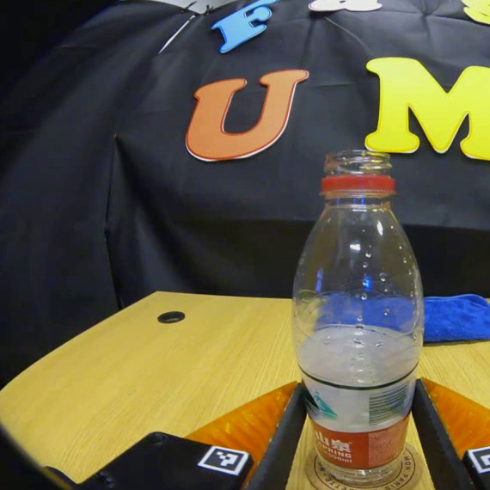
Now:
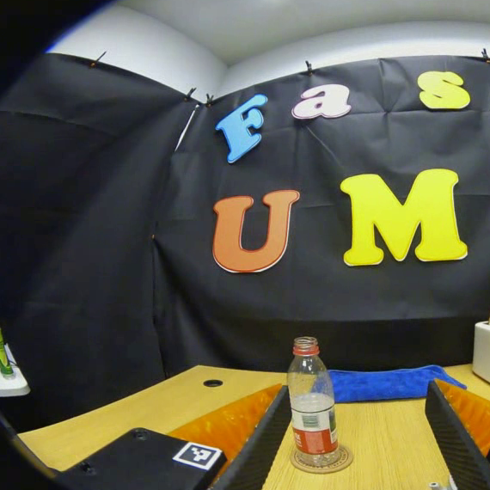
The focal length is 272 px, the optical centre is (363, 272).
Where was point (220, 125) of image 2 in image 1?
[217, 24]
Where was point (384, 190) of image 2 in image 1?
[424, 74]
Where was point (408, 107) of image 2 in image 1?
[451, 15]
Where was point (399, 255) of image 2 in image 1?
[440, 146]
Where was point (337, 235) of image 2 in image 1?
[357, 115]
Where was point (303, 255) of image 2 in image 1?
[307, 137]
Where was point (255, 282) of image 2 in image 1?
[238, 171]
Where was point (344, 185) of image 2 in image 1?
[371, 64]
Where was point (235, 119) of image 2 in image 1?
[236, 17]
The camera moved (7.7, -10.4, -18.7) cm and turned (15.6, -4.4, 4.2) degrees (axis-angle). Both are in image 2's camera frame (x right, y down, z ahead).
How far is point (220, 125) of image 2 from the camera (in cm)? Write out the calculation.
In image 1: (217, 24)
Lens distortion: too large to triangulate
Depth by eye ≈ 87.5 cm
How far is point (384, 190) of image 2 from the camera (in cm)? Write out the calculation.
In image 1: (424, 74)
Lens distortion: too large to triangulate
Depth by eye ≈ 72.1 cm
